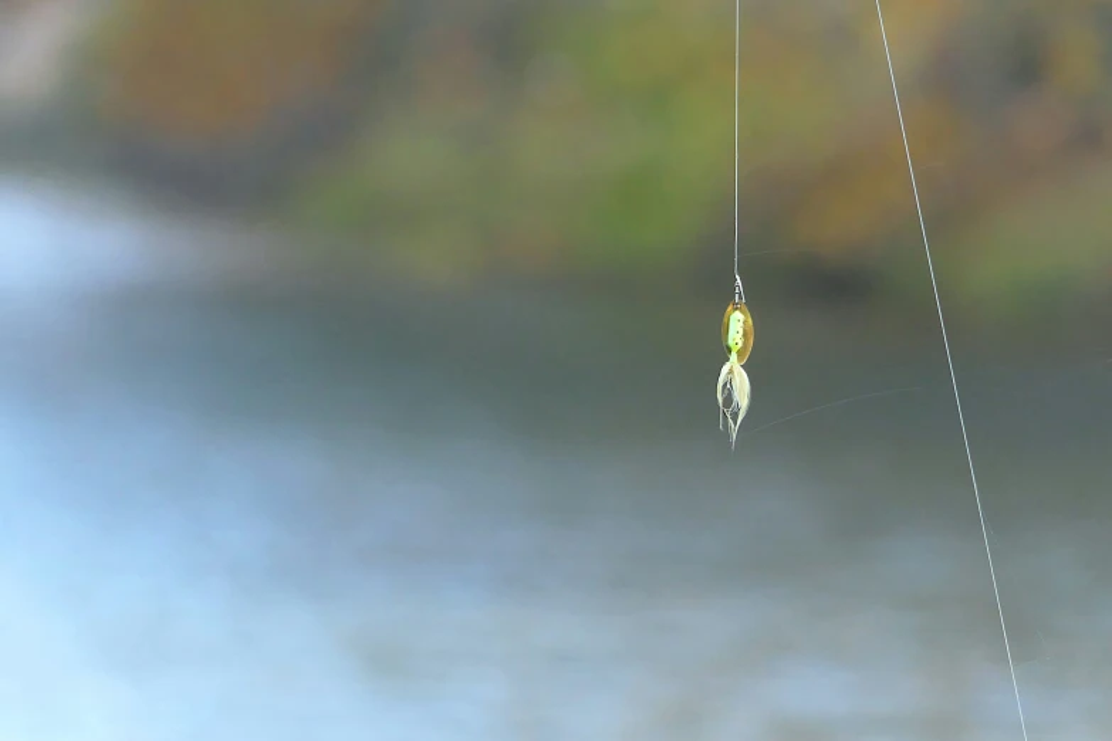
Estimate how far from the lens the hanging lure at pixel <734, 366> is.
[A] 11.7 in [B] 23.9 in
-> [B] 23.9 in
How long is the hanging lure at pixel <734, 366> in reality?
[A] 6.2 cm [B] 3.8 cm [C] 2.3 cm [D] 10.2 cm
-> [A] 6.2 cm
